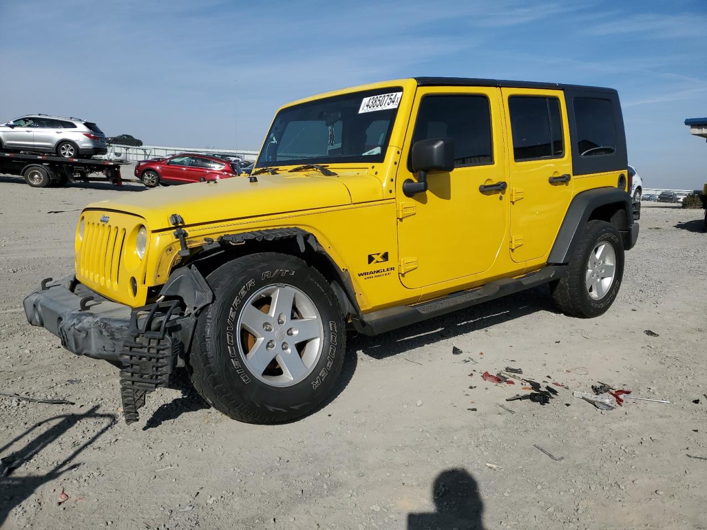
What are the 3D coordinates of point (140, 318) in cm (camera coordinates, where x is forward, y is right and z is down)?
(300, -113, 28)

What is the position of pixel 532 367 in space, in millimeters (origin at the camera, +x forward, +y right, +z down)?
(4461, 1407, 809)

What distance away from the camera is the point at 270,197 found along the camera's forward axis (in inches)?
137

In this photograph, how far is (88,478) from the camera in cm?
284

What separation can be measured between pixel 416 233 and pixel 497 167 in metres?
1.07

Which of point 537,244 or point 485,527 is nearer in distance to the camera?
point 485,527

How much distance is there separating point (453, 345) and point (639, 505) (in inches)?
91.0

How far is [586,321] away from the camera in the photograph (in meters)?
5.72

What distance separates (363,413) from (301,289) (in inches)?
35.5

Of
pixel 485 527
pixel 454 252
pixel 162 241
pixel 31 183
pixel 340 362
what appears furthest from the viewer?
pixel 31 183

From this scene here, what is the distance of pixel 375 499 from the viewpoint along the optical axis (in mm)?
2742

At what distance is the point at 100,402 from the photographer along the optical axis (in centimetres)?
368

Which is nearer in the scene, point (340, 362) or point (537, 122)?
point (340, 362)

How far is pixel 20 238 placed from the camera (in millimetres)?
9461

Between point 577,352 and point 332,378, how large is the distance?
2374mm

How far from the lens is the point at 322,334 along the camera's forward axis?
3.58 metres

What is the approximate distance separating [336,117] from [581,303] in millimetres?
2996

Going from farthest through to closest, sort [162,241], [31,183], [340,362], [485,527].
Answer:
[31,183], [340,362], [162,241], [485,527]

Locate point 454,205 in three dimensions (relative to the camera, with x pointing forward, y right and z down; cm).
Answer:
(428, 76, -45)

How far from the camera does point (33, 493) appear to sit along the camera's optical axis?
2699 millimetres

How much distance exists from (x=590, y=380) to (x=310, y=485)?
242cm

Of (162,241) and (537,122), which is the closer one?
(162,241)

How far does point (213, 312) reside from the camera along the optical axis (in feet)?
10.1
